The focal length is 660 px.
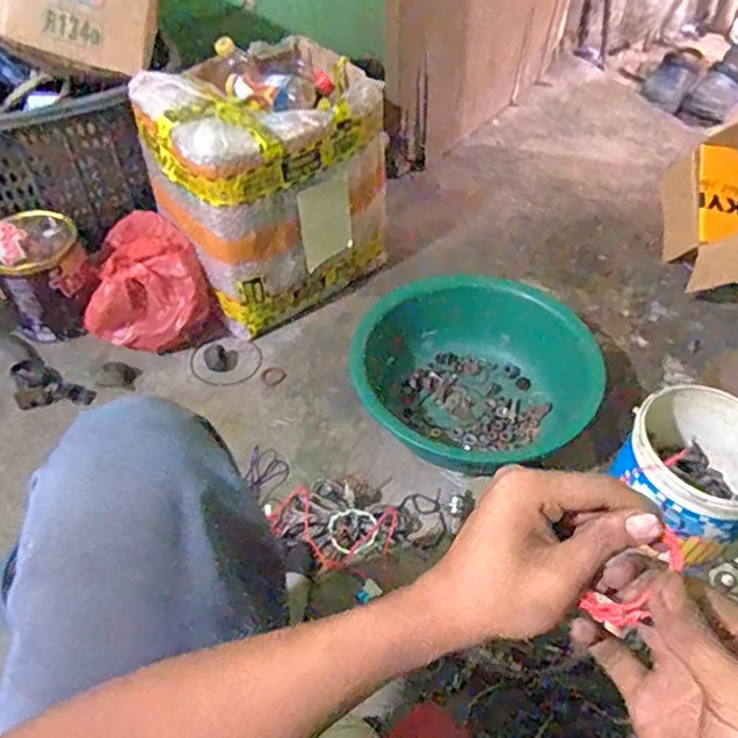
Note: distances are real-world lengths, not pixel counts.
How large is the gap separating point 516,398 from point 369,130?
1.538 feet

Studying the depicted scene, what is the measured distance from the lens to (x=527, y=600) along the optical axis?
32.2 centimetres

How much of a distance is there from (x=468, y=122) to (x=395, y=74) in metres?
0.302

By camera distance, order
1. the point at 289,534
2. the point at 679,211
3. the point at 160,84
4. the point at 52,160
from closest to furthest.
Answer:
the point at 289,534 < the point at 160,84 < the point at 52,160 < the point at 679,211

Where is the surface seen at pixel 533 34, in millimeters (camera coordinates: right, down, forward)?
(385, -774, 1568)

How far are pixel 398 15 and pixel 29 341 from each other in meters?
0.847

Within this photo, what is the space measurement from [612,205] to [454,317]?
53.8cm

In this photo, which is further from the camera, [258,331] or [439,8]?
[439,8]

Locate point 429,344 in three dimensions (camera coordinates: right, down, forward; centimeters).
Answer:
(10.1, -3.9, 107.6)

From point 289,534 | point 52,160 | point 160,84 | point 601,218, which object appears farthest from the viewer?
point 601,218

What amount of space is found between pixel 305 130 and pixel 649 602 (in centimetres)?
82.5

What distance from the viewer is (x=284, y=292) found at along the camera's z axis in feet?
3.595

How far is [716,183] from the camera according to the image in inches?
45.89

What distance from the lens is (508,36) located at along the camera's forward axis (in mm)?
1500

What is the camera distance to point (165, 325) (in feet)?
3.560

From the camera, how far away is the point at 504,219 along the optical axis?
137.7 cm

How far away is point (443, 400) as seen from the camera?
1028mm

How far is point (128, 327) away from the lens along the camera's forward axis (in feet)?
3.578

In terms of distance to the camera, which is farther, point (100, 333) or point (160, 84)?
point (100, 333)

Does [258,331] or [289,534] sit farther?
[258,331]

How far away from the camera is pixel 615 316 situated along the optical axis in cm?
114.9

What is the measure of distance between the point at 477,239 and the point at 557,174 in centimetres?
29.7

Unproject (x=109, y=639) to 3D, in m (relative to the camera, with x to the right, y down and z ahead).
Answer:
(-0.144, 0.152, 0.370)
